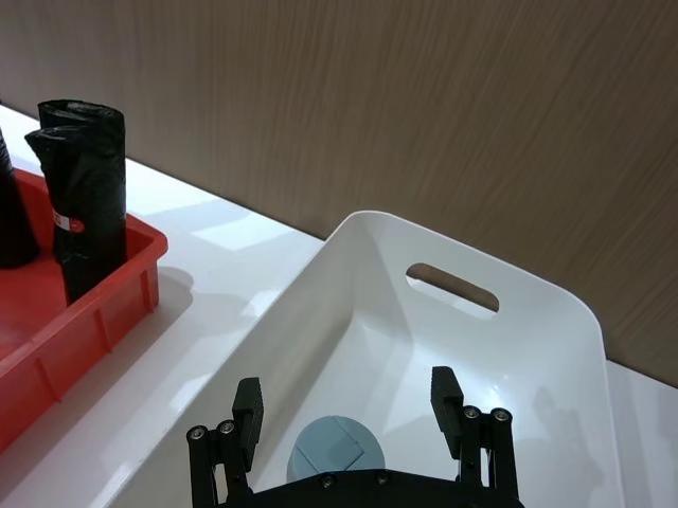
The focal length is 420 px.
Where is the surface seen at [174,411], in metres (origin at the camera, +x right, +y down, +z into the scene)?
(-0.117, 0.113, 0.298)

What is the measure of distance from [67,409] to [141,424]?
5.1 cm

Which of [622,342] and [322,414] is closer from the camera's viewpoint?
[322,414]

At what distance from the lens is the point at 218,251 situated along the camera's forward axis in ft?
1.412

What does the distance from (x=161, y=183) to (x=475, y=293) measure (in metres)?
0.381

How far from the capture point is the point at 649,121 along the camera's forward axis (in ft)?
0.986

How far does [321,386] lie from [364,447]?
4.83 inches

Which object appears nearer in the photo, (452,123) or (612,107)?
(612,107)

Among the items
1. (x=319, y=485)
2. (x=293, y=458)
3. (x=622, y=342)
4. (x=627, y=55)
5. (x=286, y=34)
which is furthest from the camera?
(x=622, y=342)

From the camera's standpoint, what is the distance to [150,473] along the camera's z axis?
0.559 ft

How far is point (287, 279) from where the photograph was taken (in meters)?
0.419

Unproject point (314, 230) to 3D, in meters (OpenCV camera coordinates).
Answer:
(-0.026, -0.028, 0.480)

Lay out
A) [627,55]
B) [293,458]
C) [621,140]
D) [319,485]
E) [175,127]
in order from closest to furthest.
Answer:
[319,485]
[293,458]
[627,55]
[621,140]
[175,127]

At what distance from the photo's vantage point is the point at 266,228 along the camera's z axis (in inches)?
18.69

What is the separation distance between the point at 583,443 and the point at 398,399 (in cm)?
13.7

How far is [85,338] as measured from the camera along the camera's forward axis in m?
0.282

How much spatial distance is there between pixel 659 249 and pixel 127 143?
1.865 feet

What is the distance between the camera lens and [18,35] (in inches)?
18.78

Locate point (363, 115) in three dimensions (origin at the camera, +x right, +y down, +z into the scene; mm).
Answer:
(24, -127, 380)

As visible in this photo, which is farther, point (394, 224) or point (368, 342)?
point (368, 342)

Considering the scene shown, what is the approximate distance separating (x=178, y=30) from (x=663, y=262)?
1.606ft

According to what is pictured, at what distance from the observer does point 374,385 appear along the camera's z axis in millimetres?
348

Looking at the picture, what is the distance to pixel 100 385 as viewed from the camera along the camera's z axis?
0.299m
